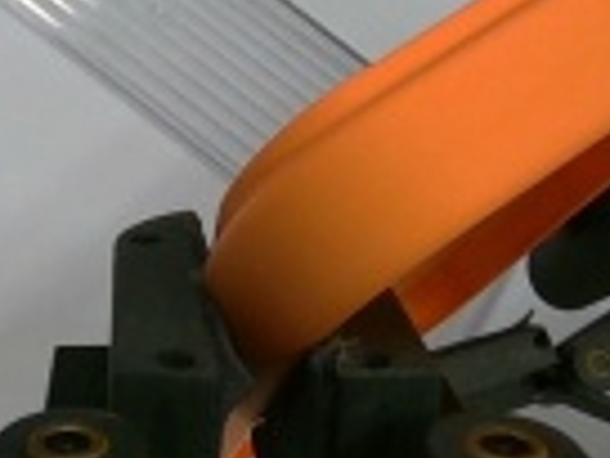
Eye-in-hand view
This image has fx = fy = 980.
Give me the range from the camera to the surface at [284, 253]. Measure in metres. 0.085
Of the surface at [347, 150] and the surface at [105, 132], which is a longer way from the camera? surface at [105, 132]
What's the spatial distance between the surface at [42, 240] and the surface at [141, 294]? Measure in metres. 0.213
How far back from the lens is the surface at [589, 136]? Measure in metres. 0.087
Tell me how far into the scene the surface at [42, 240] sits, measured from the camera. Measure in metres. 0.296
